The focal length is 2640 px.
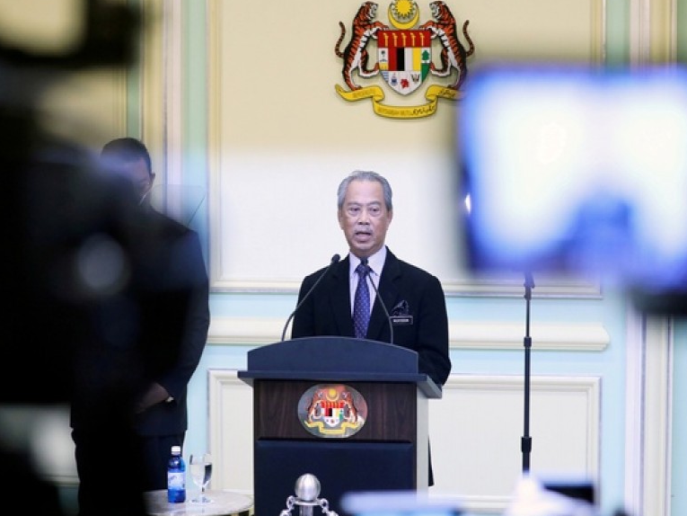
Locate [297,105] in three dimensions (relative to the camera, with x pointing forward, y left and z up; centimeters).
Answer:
(1118, 19, 64)

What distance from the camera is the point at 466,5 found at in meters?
8.68

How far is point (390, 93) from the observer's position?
37.5 ft

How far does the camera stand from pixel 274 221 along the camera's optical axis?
1156cm

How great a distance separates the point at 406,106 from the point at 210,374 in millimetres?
1427

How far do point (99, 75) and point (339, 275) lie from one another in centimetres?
675

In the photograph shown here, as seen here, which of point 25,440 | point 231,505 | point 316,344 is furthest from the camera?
point 231,505

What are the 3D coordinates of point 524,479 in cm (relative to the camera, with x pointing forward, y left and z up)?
(54, -4, -5)

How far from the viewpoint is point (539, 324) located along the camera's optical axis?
1118 cm

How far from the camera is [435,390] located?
6682 mm

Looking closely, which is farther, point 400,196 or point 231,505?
point 400,196

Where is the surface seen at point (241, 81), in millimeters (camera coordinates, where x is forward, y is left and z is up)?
(11050, 428, 738)

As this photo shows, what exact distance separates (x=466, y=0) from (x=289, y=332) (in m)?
2.76

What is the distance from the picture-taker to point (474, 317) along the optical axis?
1124cm

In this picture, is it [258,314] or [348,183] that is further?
[258,314]

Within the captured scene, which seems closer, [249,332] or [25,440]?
[25,440]

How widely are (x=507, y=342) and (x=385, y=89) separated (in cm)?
124

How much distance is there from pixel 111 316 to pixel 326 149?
1.39 feet

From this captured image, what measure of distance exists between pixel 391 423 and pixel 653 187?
5.94 metres

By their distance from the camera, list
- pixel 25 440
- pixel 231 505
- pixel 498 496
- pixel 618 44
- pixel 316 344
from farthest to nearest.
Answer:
pixel 498 496
pixel 231 505
pixel 316 344
pixel 618 44
pixel 25 440

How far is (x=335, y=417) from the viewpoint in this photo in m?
6.64

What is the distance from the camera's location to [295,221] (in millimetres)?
11525

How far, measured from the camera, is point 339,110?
1108 cm
